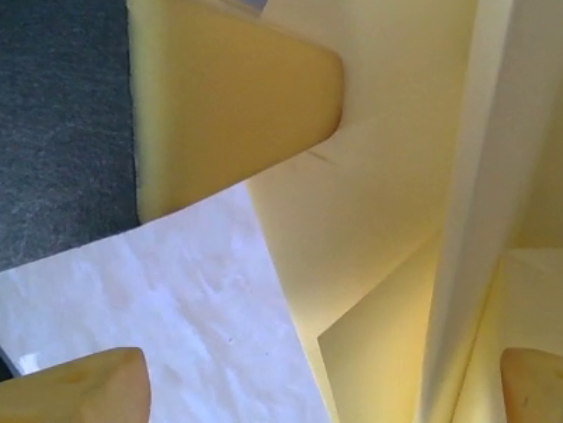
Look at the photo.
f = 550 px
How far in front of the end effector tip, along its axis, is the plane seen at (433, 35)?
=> 49 mm
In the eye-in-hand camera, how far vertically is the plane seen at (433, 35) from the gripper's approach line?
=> Up: 47 mm
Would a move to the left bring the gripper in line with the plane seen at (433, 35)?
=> No
